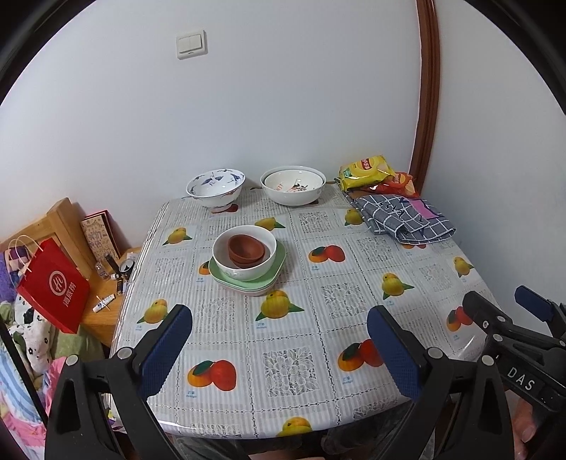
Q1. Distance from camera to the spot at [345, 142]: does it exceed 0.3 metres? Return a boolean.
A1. true

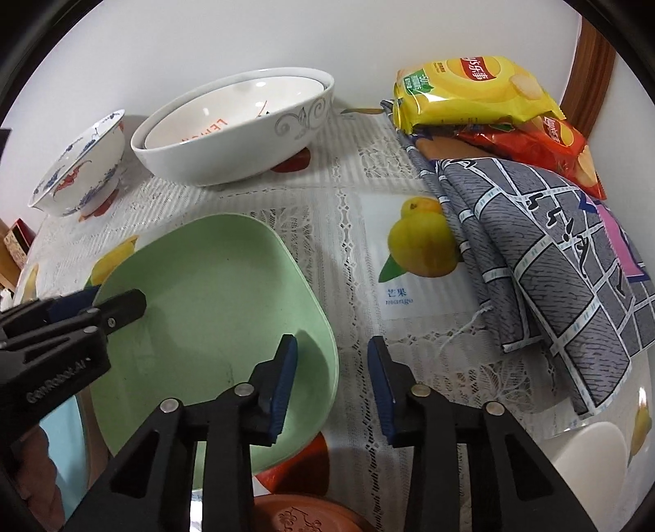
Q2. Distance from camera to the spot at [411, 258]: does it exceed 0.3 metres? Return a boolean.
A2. false

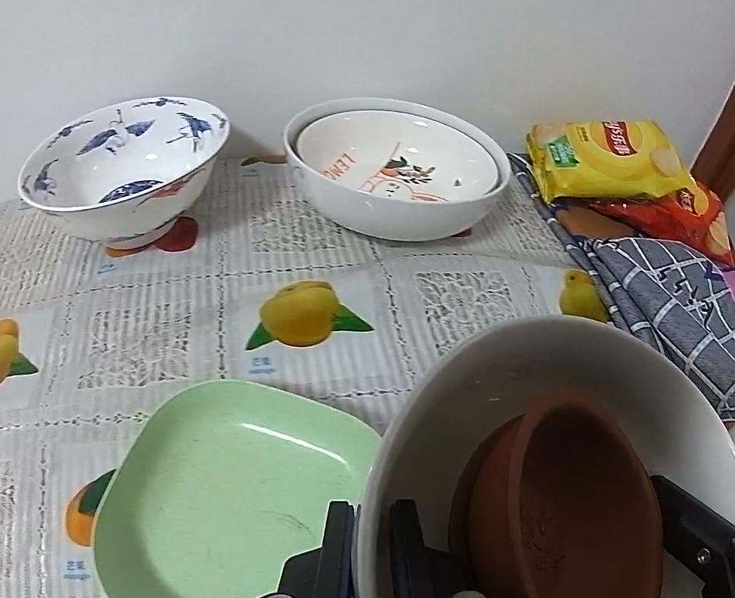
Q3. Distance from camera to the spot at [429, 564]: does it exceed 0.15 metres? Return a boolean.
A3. false

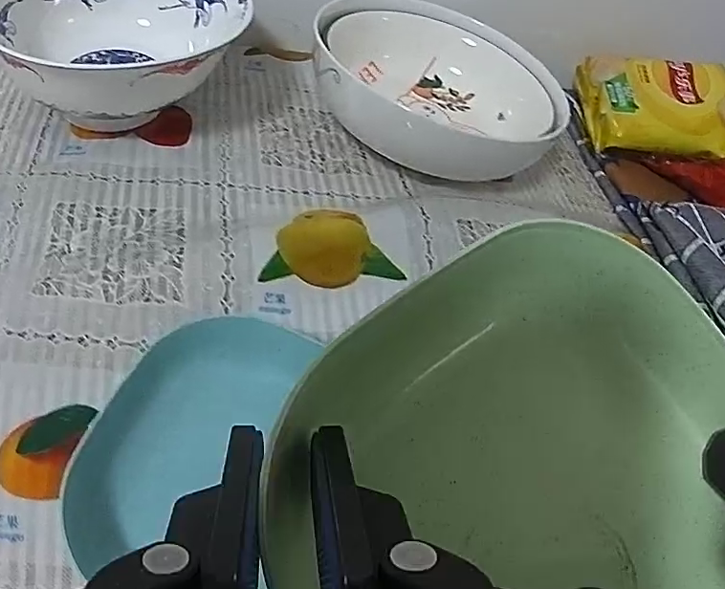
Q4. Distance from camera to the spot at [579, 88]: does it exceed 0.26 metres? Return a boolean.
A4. true

